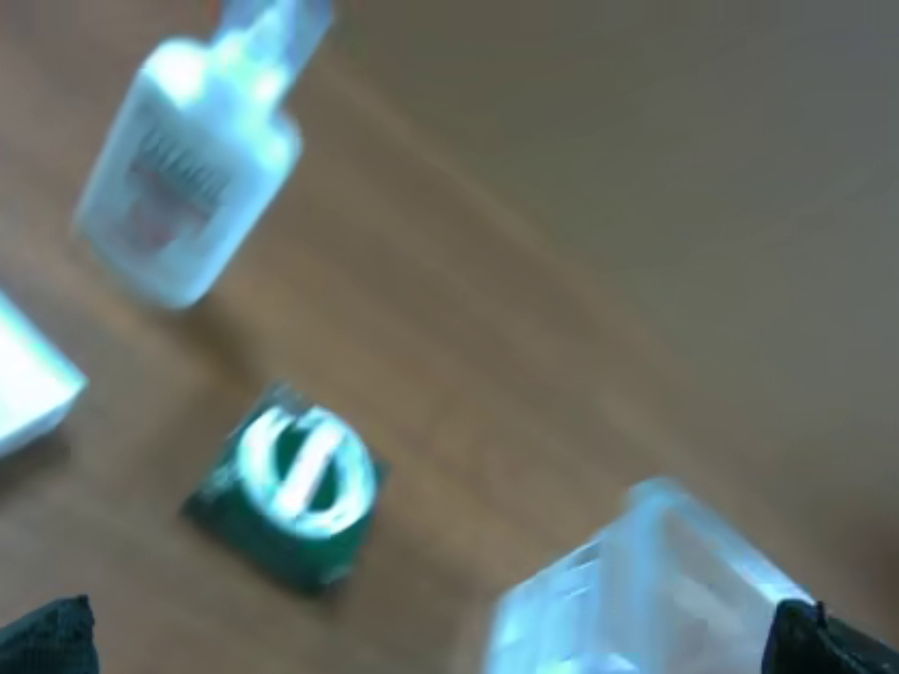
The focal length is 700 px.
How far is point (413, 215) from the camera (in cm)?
49.9
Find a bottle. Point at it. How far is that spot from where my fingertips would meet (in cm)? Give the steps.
Where the fingertips would meet: pixel (428, 634), depth ≈ 9.5 cm
Bottle: pixel (202, 147), depth ≈ 24.8 cm
Forward = object depth - fingertip depth = 24.8 - 9.5 = 15.3 cm
Right of the fingertips ≈ -8.2 cm
Down from the fingertips ≈ -12.0 cm
Distance = √(forward² + right² + down²) = √(15.3² + (-8.2)² + (-12.0)²) = 21.1 cm
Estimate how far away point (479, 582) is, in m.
0.333
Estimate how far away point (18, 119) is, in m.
0.311
